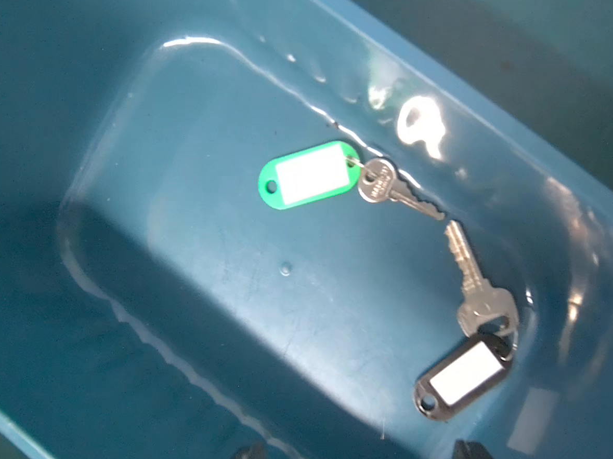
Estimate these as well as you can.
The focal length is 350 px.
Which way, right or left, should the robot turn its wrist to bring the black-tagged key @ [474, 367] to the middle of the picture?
right
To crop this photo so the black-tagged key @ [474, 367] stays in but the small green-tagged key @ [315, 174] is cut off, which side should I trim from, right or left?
left
